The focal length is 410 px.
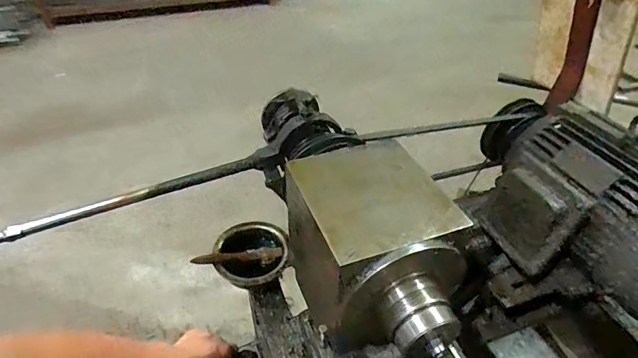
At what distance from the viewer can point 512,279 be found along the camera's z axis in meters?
0.62

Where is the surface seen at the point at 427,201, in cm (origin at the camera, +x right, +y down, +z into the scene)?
(12.0, 2.5, 45.5)

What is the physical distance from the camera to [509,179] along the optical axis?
595mm

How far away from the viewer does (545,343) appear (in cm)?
96.2

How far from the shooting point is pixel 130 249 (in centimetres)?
171.3

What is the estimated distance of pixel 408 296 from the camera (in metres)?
0.41

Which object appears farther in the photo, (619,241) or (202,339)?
(202,339)

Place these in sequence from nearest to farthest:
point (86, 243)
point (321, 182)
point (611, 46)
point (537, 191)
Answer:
point (321, 182), point (537, 191), point (611, 46), point (86, 243)

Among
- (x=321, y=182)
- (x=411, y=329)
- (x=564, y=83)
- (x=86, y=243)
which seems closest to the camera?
(x=411, y=329)

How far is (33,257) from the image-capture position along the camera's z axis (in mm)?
1625

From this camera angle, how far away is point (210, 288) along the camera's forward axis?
1674mm

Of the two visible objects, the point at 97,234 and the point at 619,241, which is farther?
the point at 97,234

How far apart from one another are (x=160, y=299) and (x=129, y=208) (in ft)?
1.32

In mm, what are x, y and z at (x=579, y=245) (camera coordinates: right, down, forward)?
(359, 91, 566)

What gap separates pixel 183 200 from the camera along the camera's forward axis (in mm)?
1794

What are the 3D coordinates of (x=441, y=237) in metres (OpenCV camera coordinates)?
(0.126, 0.060, 0.424)

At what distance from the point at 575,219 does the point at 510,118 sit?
0.796 feet

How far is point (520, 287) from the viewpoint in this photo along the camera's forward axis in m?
0.62

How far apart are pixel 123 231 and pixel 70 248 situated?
19.7cm

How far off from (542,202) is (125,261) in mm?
1617

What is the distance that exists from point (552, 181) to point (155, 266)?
1.57 m

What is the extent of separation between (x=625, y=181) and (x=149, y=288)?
1627 mm

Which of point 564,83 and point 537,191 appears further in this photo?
point 564,83
